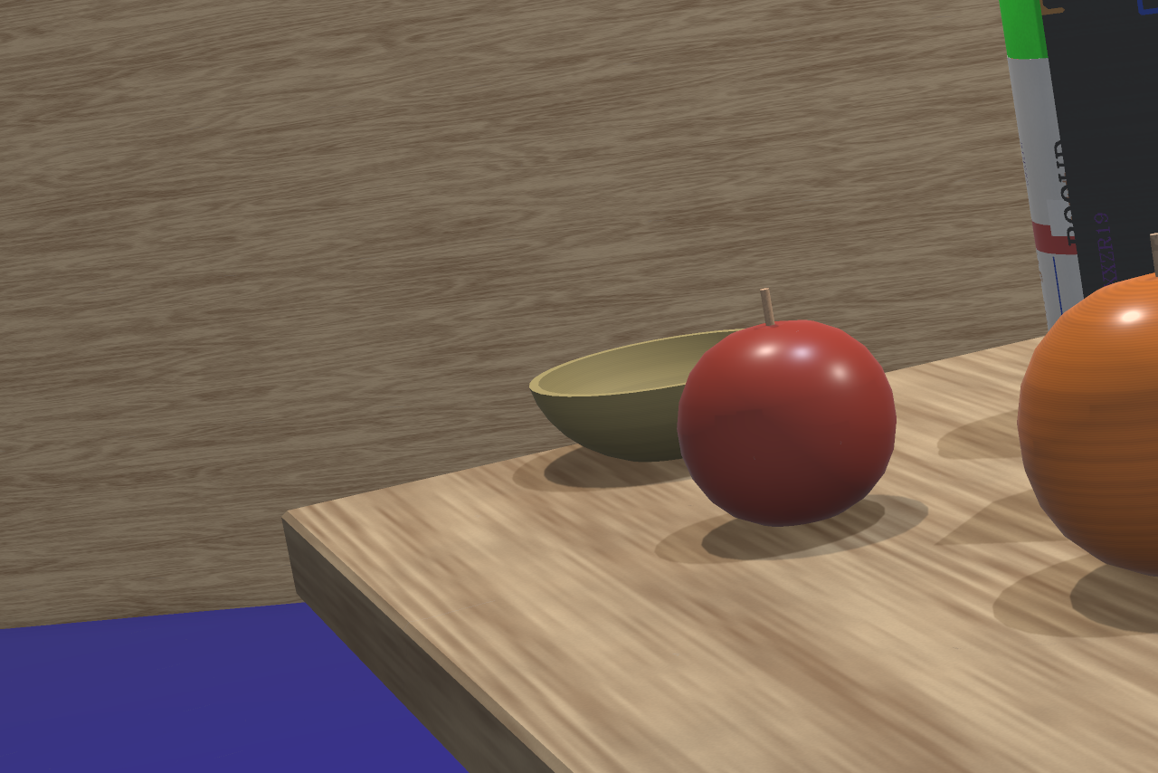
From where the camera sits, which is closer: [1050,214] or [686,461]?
[686,461]

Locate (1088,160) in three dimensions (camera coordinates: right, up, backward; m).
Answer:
(0.136, 0.060, -0.826)

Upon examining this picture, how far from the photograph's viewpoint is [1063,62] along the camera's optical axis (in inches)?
32.39

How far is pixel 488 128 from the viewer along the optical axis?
14.231 ft

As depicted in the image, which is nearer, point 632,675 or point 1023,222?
point 632,675

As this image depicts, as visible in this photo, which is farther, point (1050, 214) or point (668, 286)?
point (668, 286)

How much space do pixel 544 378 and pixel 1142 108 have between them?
0.846 ft

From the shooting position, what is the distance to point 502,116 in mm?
4327

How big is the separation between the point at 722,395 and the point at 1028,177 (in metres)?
0.15

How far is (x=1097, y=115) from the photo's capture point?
822 mm

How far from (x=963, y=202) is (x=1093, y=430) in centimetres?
346.5

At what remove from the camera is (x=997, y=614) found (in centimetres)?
74.0

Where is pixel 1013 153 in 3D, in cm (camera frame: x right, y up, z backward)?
(57.7, 30.9, -411.0)

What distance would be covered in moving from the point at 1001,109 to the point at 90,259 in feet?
4.53

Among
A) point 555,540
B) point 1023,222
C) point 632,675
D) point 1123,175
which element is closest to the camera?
point 632,675

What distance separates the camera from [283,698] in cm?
408.8

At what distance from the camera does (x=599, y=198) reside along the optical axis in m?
4.31

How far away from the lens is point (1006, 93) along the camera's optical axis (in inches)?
161.23

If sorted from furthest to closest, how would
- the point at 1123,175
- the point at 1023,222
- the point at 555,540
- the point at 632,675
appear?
the point at 1023,222, the point at 555,540, the point at 1123,175, the point at 632,675

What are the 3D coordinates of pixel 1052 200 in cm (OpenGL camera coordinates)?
(14.0, 5.5, -91.8)

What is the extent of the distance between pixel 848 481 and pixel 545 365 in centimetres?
355.1

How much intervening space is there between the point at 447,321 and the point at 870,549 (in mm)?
3614

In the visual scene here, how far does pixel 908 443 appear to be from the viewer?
942mm
